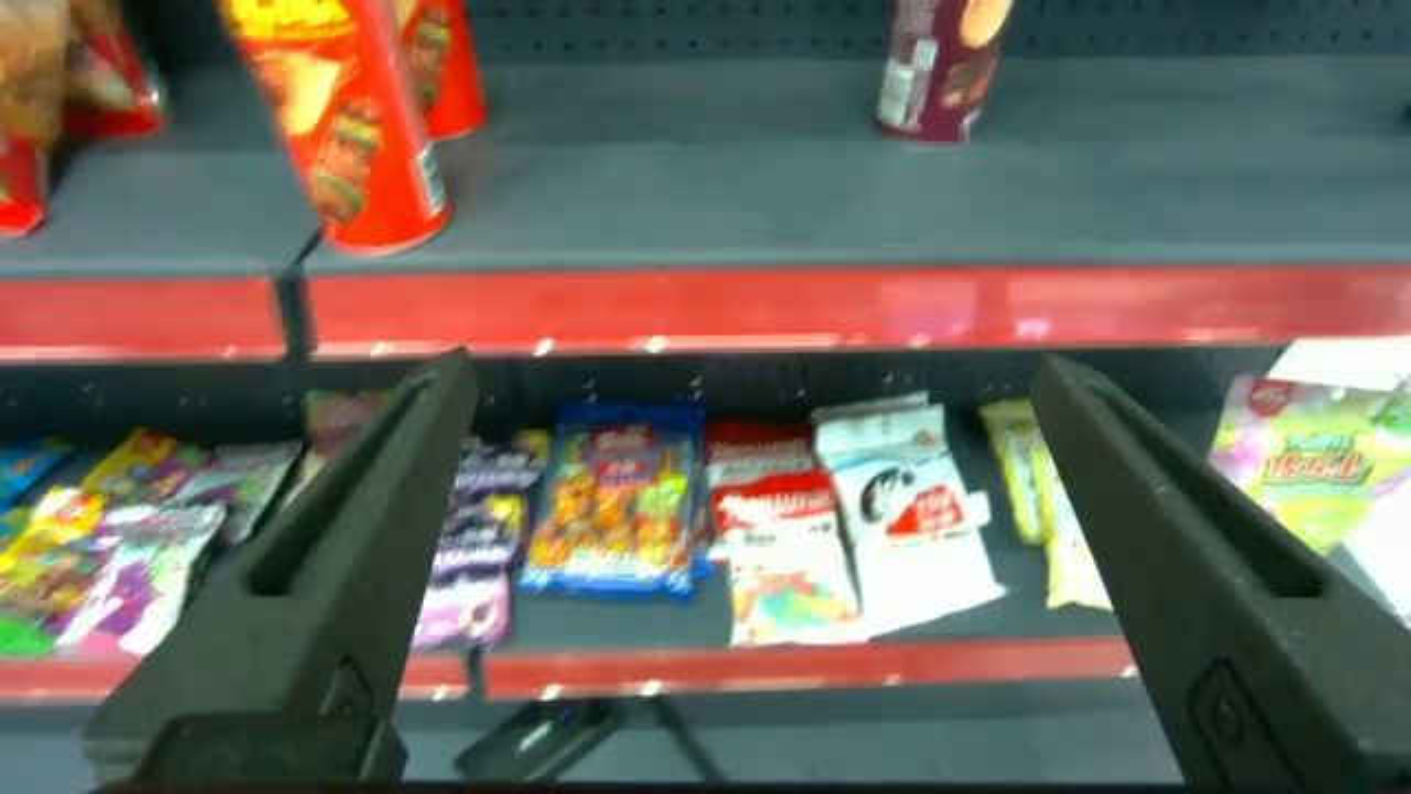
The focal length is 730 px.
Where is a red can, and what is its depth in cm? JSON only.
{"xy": [320, 45], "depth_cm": 30.5}
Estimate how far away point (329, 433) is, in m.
0.815
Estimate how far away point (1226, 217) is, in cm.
39.6
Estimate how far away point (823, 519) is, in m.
0.696
